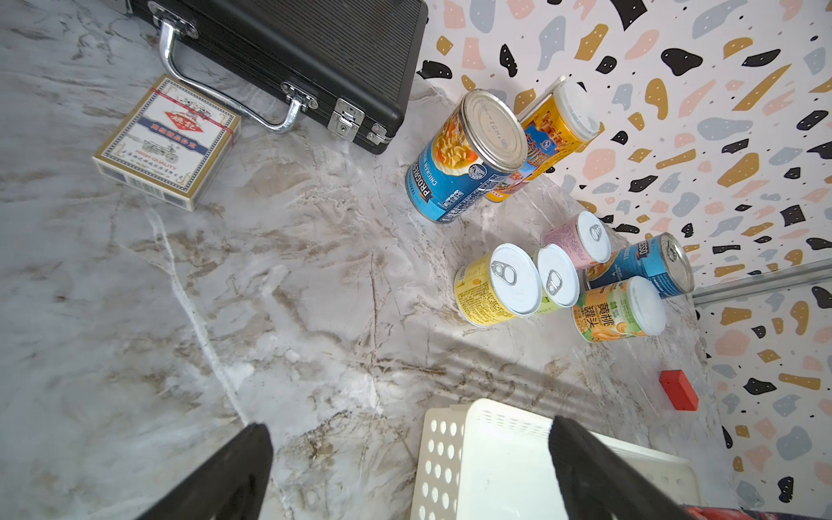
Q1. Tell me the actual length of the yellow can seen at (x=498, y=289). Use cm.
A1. About 9.5 centimetres

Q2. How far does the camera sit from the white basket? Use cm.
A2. About 29.5 centimetres

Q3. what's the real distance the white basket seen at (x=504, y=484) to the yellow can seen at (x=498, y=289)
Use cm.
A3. About 18.4 centimetres

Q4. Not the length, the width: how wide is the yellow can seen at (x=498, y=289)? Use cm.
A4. About 6.8 centimetres

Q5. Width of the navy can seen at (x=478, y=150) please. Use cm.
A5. About 7.8 centimetres

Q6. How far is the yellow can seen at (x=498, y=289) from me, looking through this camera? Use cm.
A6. About 29.1 centimetres

